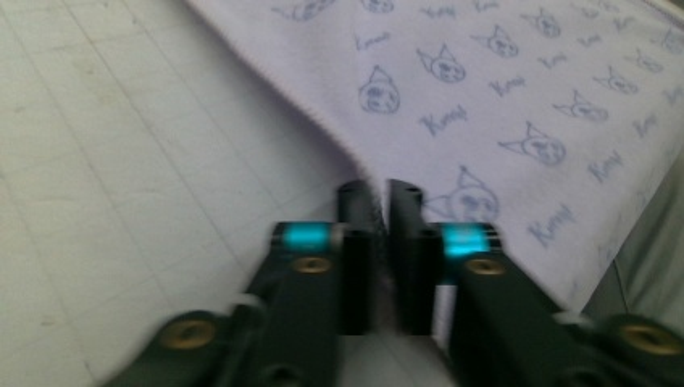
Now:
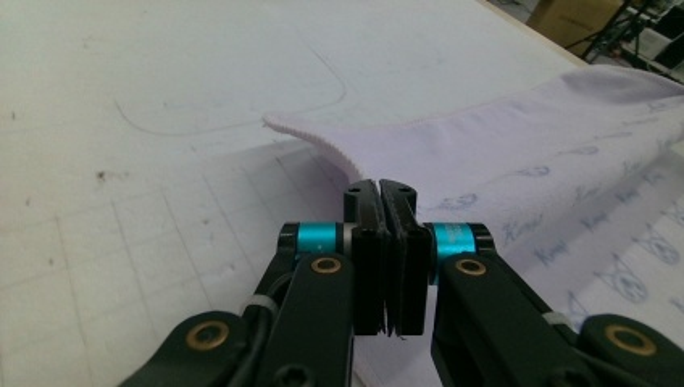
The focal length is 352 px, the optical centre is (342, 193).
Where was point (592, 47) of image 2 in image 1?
out of view
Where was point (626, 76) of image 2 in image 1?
out of view
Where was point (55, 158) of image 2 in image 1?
out of view
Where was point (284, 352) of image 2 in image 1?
on the gripper
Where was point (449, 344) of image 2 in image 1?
on the gripper
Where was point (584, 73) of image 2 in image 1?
out of view
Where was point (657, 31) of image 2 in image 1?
out of view
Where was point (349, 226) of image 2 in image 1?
on the gripper
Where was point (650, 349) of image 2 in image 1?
on the gripper
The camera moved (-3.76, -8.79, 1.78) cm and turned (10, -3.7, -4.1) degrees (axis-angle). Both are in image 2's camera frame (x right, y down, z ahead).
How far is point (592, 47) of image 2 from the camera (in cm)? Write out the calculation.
Same point in image 1: out of view, so can't triangulate
Depth by eye ≈ 231.8 cm
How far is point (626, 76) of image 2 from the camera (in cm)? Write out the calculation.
Same point in image 1: out of view, so can't triangulate
Depth by eye ≈ 31.1 cm
